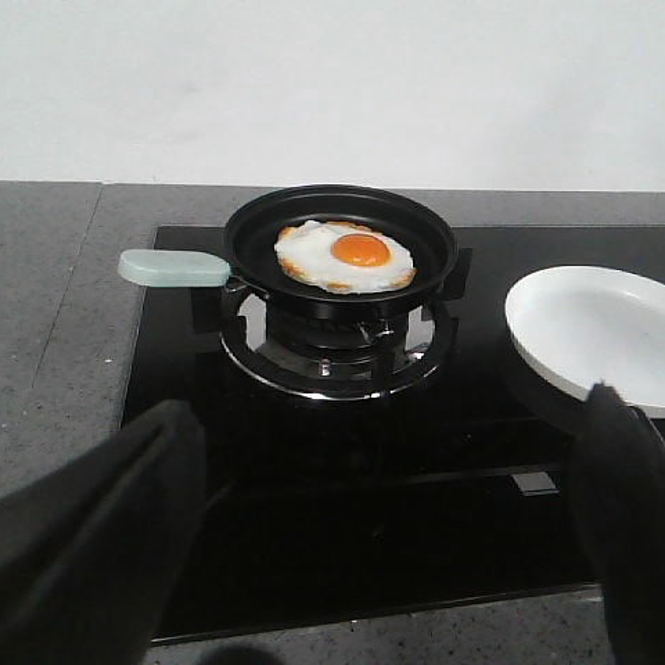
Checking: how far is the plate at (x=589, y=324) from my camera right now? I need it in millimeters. ~571 millimeters
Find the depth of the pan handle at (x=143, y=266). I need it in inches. ~15 inches
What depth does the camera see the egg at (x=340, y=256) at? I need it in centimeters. ~48 centimeters
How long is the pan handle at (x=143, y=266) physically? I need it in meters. ~0.06 meters
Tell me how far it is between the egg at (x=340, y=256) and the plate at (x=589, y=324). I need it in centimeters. ~23 centimeters
